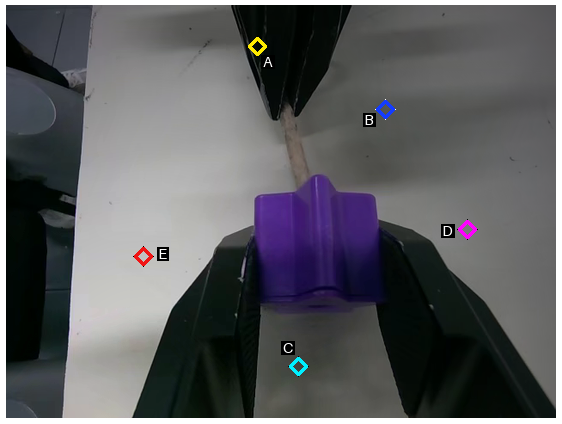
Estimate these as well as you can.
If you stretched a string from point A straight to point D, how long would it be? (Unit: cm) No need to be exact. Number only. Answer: 9
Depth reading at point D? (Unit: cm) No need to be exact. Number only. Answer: 11
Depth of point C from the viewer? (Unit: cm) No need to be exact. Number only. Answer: 9
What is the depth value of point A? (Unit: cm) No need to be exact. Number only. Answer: 9
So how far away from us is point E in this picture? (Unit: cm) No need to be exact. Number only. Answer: 11
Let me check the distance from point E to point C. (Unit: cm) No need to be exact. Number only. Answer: 6
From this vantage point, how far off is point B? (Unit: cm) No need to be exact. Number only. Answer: 13
